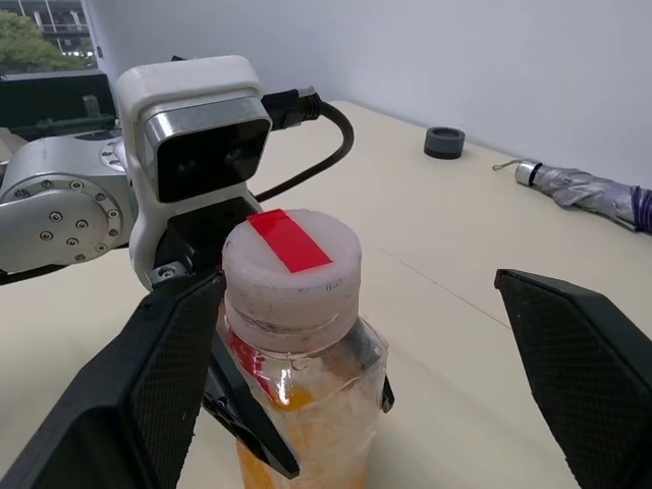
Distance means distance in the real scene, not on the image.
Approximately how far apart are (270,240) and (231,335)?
3.4 cm

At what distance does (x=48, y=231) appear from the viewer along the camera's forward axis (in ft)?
0.674

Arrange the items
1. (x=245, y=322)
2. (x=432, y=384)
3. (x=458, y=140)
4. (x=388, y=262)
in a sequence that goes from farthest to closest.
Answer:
(x=458, y=140)
(x=388, y=262)
(x=432, y=384)
(x=245, y=322)

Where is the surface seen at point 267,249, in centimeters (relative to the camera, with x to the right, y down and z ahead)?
(-1.7, 0.2, 12.3)

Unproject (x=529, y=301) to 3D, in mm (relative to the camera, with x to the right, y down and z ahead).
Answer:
(46, 13, 88)

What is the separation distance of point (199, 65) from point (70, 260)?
14.5 cm

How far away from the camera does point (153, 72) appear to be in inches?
5.27

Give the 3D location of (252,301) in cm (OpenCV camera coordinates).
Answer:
(-2.0, 1.7, 11.5)

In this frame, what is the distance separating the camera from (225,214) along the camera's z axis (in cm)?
18.1

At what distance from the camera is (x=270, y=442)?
0.122 metres

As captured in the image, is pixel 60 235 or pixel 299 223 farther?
pixel 60 235

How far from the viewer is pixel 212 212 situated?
7.12 inches

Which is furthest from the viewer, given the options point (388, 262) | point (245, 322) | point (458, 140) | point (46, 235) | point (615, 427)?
point (458, 140)

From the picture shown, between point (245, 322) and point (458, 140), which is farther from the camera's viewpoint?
point (458, 140)

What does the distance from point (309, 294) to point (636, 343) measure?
0.238 feet

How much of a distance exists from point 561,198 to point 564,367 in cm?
53.7

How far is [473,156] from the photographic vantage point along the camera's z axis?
0.684 m

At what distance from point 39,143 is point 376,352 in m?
0.220

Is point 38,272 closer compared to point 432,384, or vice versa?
point 38,272

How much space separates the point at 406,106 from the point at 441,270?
1.677 ft

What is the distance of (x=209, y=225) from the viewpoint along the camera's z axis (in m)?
0.175

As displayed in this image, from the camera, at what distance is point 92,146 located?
9.05 inches

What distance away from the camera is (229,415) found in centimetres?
12.2
